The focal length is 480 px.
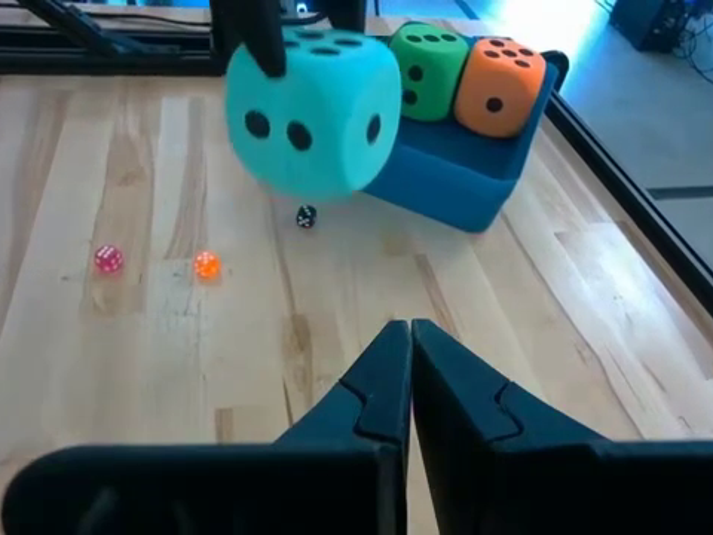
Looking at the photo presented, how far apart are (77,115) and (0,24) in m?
0.191

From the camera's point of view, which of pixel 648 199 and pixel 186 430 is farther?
pixel 648 199

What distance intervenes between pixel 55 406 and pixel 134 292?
91mm

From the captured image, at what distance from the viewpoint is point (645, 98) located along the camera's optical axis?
2.662m

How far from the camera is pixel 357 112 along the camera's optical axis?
0.256 metres

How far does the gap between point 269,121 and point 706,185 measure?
2.521 metres

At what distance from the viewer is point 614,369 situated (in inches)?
13.83

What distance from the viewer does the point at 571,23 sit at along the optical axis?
3.320 metres

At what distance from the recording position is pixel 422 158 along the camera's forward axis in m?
0.390

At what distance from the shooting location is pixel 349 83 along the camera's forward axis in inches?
9.79

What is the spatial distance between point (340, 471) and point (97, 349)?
33.2 cm

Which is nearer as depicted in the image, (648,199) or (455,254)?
(455,254)

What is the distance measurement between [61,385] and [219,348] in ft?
0.309

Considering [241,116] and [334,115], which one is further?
[241,116]

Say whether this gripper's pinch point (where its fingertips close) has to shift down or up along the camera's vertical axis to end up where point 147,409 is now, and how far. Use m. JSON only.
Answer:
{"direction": "down", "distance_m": 0.068}

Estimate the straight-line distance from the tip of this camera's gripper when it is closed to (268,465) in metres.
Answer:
0.077

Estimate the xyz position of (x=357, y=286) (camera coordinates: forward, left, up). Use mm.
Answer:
(378, -1, -14)

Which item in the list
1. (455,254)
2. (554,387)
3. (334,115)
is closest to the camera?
(334,115)

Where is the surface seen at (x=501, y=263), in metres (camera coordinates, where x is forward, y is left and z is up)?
(0.411, -0.125, 0.003)

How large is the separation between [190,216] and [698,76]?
365.4 centimetres

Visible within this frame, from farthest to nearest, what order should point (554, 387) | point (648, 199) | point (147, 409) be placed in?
point (648, 199)
point (554, 387)
point (147, 409)

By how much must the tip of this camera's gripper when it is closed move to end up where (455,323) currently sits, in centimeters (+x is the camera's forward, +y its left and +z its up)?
(25.6, -6.1, -2.4)

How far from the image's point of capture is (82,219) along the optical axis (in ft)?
1.289

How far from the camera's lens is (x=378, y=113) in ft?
0.907

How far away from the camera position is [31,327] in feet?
1.064

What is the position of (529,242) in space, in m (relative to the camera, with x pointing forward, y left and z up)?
(0.432, -0.157, 0.022)

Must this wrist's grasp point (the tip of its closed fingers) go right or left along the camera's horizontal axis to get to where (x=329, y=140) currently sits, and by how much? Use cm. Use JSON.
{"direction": "left", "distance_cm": 2.9}
